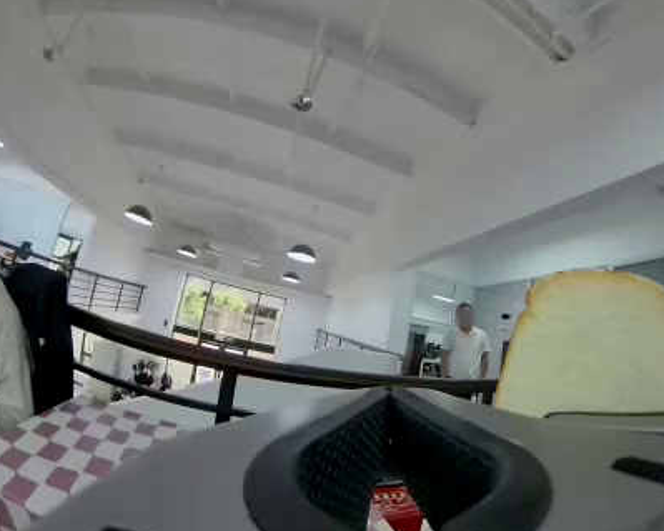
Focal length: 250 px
Please estimate how far the surface at (205,99) lies from the surface at (613,172).
Answer: Best guess: 4.08m.
Depth of the surface at (205,99) from the viewer?
Answer: About 2.85m from the camera.
Camera-to-surface at (480,297) range?
Answer: Roughly 3.77m.
What's the depth to the surface at (390,212)?
Answer: Roughly 3.82m from the viewpoint.
Which of these is closer to the viewer: the surface at (613,172) or the surface at (255,233)?
Answer: The surface at (613,172) is nearer the lens.
